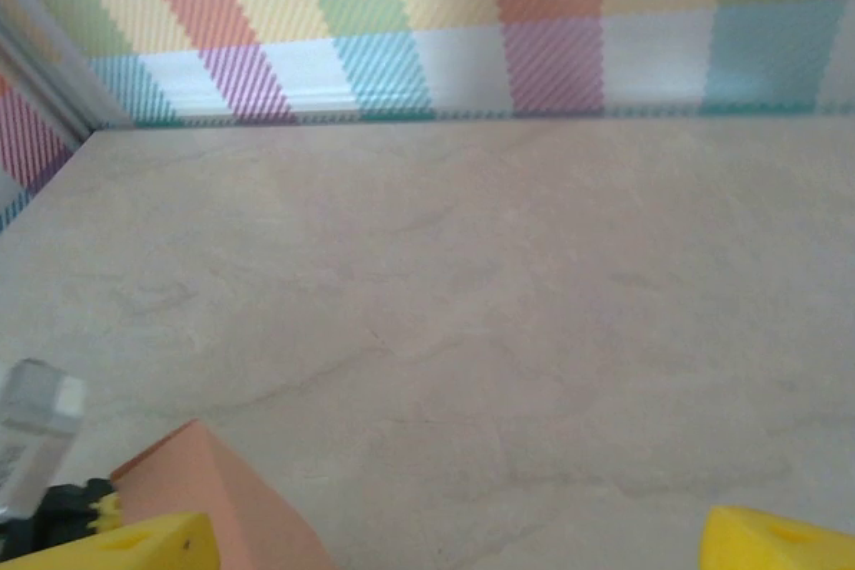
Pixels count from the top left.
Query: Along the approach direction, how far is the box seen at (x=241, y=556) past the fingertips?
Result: 67mm
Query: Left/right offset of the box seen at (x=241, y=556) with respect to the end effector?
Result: 71mm left
